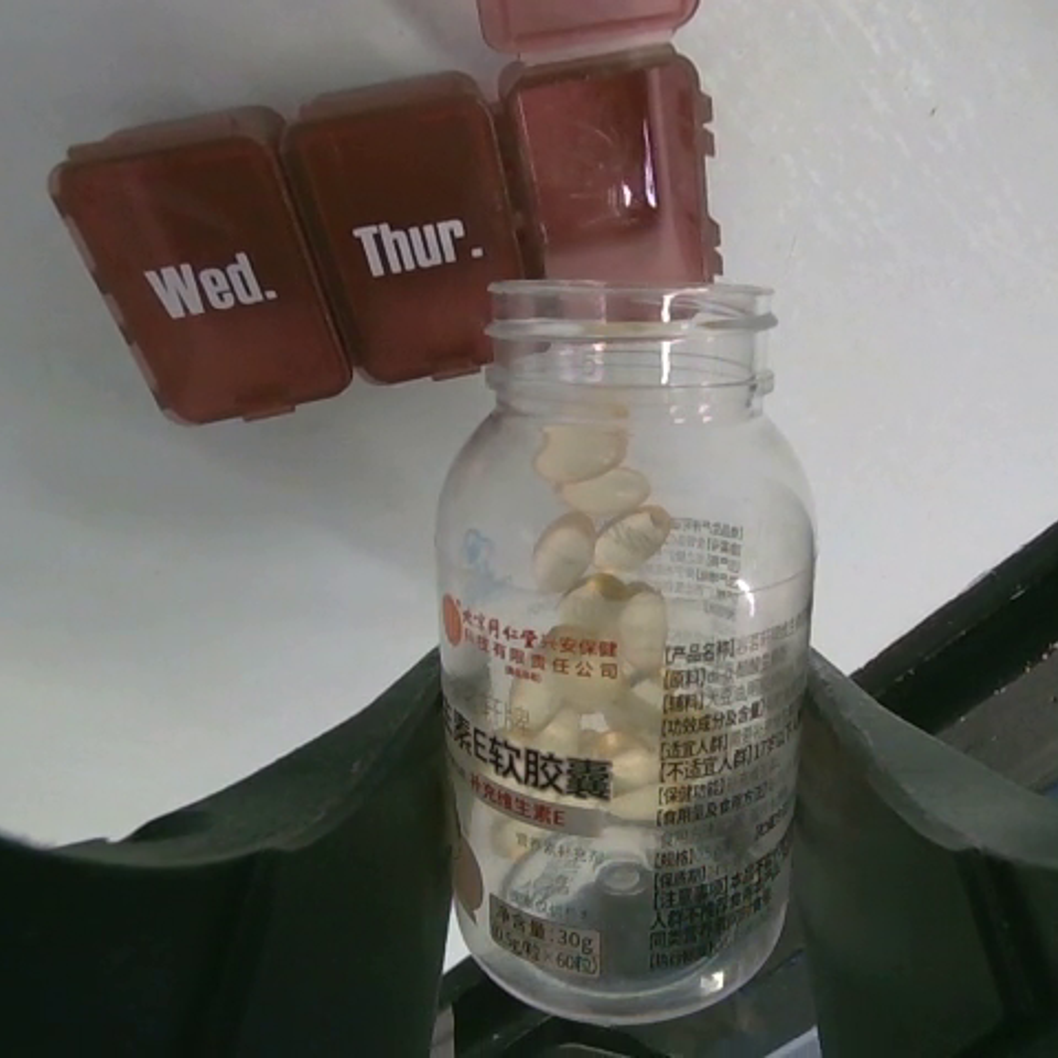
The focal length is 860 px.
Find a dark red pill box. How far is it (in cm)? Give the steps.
Location: (177, 210)
Endpoints: (159, 127), (239, 418)
Apparent span = sqrt((239 - 159)^2 + (418 - 127)^2) = 302 px
Real span ≈ 3.9 cm
Distance = focal length * real span / apparent span = 860 * 3.9 / 302 = 11.1 cm
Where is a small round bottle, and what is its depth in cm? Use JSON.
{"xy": [627, 541], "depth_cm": 9.6}
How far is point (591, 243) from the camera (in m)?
0.127
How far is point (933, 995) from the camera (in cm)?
7.2
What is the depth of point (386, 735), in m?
0.098
